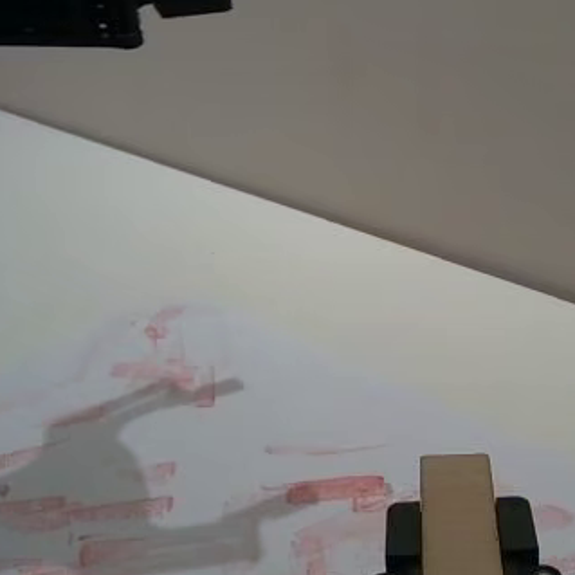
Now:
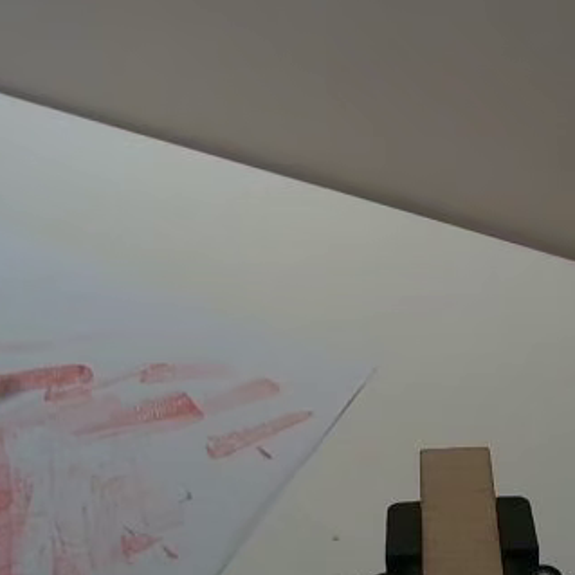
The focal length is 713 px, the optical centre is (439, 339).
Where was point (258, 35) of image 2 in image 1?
[526, 154]
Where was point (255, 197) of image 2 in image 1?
[508, 307]
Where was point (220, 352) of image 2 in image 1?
[506, 472]
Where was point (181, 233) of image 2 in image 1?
[446, 342]
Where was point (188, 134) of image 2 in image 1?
[438, 240]
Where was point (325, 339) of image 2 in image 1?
out of view
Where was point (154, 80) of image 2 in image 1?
[412, 190]
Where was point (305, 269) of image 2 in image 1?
[571, 387]
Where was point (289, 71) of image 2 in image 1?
[552, 188]
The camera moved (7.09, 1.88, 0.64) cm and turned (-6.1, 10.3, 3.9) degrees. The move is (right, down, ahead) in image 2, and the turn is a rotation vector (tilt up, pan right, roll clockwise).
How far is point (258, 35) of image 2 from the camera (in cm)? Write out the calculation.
Match in image 1: (526, 154)
Lens distortion: small
Corrected for the turn = (526, 154) rotated by (6.1, -10.3, -3.9) degrees = (382, 70)
Shift in x = 382 - 258 = 124 px
Pixels from centre = 382 - 439 = -57 px
Depth = (focal length · move right - pixels from centre · move ahead) / shift = (713 · 7.09 - (-57) · 0.64) / 124 = (5055.17 - (-36.48)) / 124 = 5091.65 / 124 = 41.1 cm
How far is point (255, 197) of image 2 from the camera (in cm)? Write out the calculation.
Match in image 1: (508, 307)
Lens distortion: small
Corrected for the turn = (508, 307) rotated by (6.1, -10.3, -3.9) degrees = (375, 230)
Shift in x = 375 - 255 = 120 px
Pixels from centre = 375 - 439 = -64 px
Depth = (focal length · move right - pixels from centre · move ahead) / shift = (713 · 7.09 - (-64) · 0.64) / 120 = (5055.17 - (-40.96)) / 120 = 5096.13 / 120 = 42.5 cm
